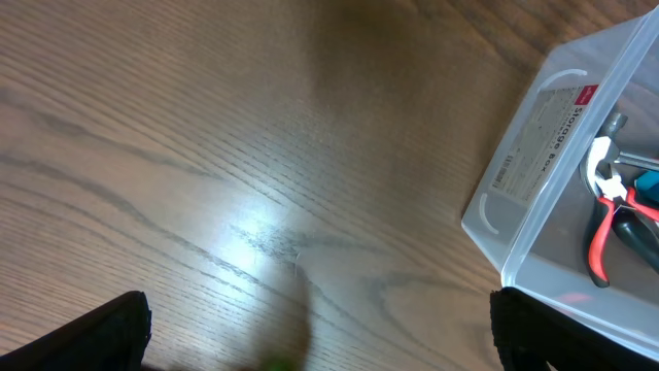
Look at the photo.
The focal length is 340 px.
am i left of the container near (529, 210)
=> Yes.
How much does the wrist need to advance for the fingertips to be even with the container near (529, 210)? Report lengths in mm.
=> 94 mm more.
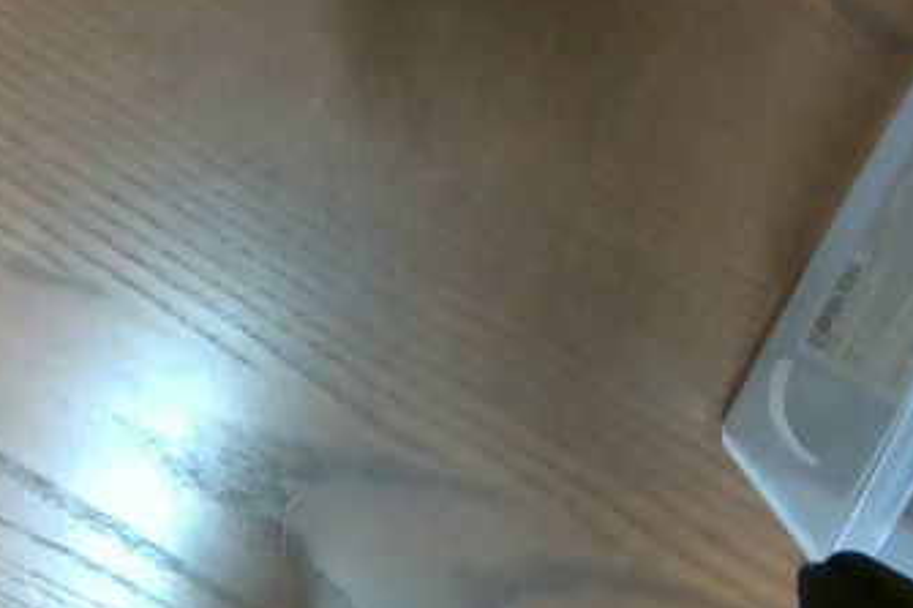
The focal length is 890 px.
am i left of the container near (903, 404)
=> Yes.
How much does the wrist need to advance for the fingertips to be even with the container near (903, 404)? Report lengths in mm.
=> 93 mm more.
